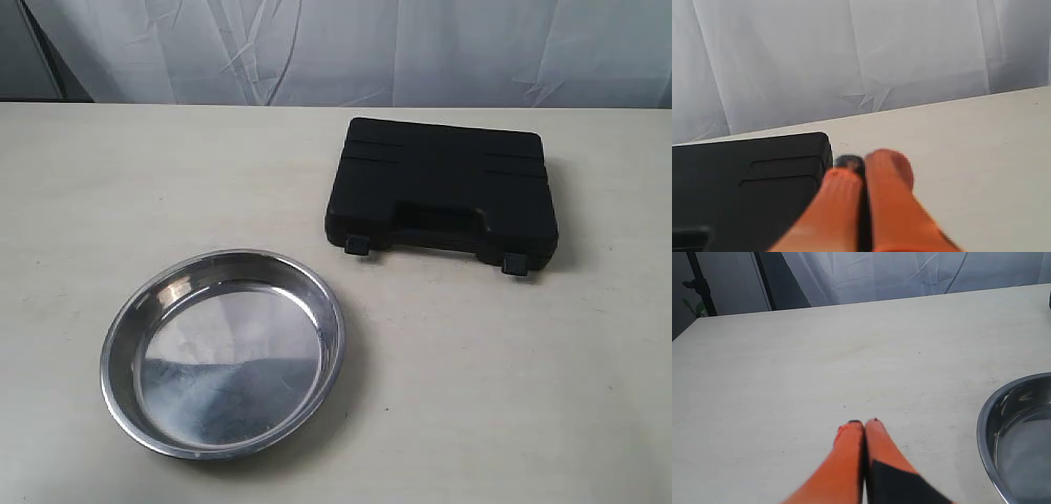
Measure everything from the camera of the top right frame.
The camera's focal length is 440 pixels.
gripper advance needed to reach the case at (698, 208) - 26 cm
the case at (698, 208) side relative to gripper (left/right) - left
